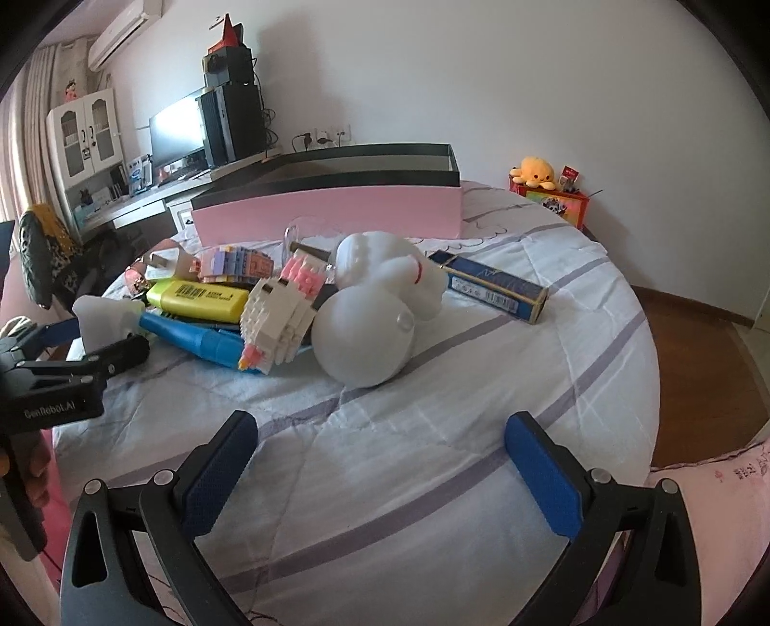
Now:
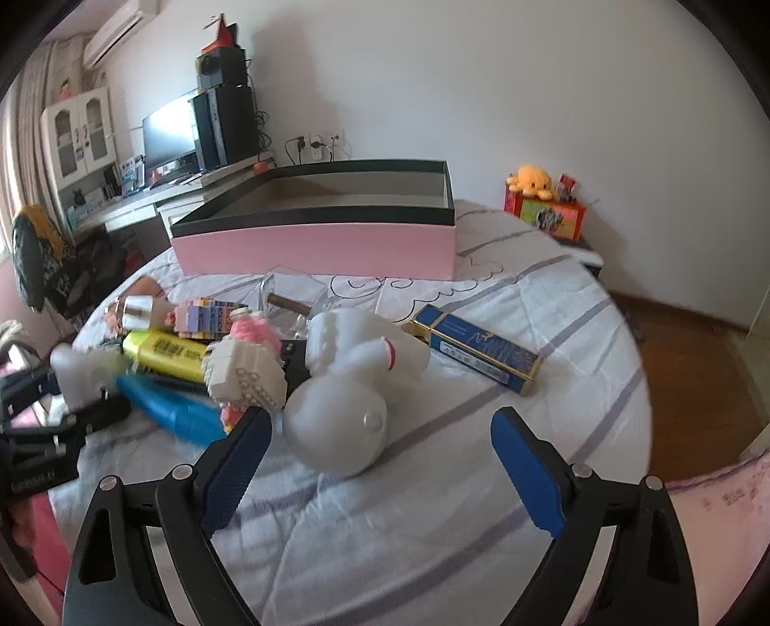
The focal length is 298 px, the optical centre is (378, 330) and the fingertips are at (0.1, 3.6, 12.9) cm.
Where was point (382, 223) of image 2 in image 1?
[393, 185]
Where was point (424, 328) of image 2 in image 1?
[437, 265]
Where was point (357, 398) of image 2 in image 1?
[389, 303]
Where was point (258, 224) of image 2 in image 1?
[274, 192]
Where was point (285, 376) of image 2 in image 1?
[311, 304]
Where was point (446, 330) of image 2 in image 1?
[458, 267]
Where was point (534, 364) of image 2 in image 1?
[541, 292]
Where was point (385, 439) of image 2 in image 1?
[410, 350]
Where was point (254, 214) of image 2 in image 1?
[273, 182]
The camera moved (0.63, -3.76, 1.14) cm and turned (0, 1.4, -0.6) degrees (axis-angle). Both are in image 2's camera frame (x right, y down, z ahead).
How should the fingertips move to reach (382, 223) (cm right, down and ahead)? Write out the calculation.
Match in image 1: (393, 185)
Lens distortion: too large to triangulate
Depth by eye ≈ 20.6 cm
Right of the camera ≈ 0.3 cm
Down from the camera ≈ -7.7 cm
Offset = (right, down, depth) − fingertips = (0.3, -7.7, 20.6) − (0.1, 3.6, 12.9) = (0.2, -11.3, 7.7) cm
Between the fingers? no
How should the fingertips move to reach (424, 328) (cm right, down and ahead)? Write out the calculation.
Match in image 1: (437, 265)
Lens distortion: small
Without the rotation = (437, 265) rotated by (0, -1.4, 0.6) degrees = (430, 266)
Parallax in y = 266 − 328 = -62 px
Pixels from centre = 266 − 330 = -64 px
Depth = (focal length × move down − pixels from centre × move ahead) / parallax = (298 × (-3.76) − (-64) × 1.14) / (-62) = (-1120.48 − (-72.96)) / (-62) = -1047.52 / (-62) = 16.9 cm
Right of the camera = (x − centre x) × depth / focal length = (424 − 378) × 16.9 / 298 = 2.6 cm
Down from the camera = (y − centre y) × depth / focal length = (328 − 330) × 16.9 / 298 = -0.1 cm
Offset = (right, down, depth) − fingertips = (2.6, -0.1, 16.9) − (0.1, 3.6, 12.9) = (2.5, -3.7, 4.0) cm
Between the fingers? no
